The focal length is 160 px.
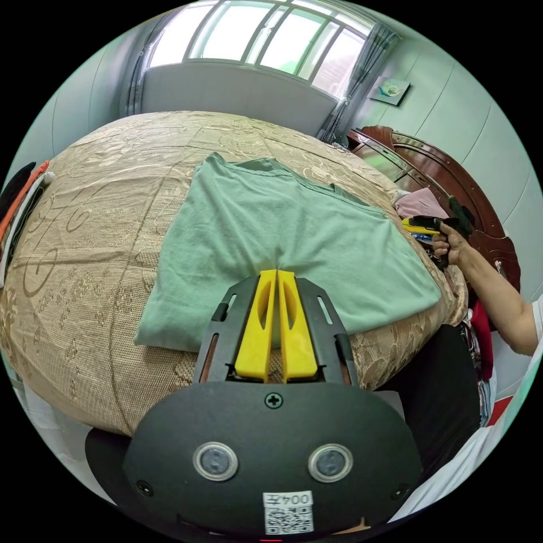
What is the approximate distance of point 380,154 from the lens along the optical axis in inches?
44.31

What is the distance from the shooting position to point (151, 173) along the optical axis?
229 mm

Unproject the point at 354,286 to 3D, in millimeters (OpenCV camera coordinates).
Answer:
(119, 14, 214)

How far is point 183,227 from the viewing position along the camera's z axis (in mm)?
158

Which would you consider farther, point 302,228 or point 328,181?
point 328,181

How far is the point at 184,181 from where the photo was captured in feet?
0.797

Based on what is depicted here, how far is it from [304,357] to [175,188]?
0.308 m

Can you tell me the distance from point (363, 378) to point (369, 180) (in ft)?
4.117

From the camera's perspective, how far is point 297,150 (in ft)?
2.107

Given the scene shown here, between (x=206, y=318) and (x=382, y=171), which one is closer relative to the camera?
(x=206, y=318)

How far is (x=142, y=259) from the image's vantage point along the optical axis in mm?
142

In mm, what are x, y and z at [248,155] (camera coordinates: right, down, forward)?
(-76, -371, 407)

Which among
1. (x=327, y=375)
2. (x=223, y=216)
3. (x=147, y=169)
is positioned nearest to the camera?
(x=327, y=375)

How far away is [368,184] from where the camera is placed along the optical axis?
81.8 cm

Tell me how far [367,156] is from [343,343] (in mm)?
2045

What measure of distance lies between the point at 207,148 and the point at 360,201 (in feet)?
1.732

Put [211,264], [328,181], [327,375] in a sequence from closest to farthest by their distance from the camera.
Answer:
[327,375], [211,264], [328,181]

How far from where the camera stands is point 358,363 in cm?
16.1

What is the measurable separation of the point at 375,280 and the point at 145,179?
18.35 inches

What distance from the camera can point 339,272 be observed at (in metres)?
0.219

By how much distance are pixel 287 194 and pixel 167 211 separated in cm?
21.6

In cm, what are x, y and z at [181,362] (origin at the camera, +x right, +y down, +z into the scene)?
(-7.4, 7.0, 10.6)

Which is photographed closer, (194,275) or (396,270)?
(194,275)
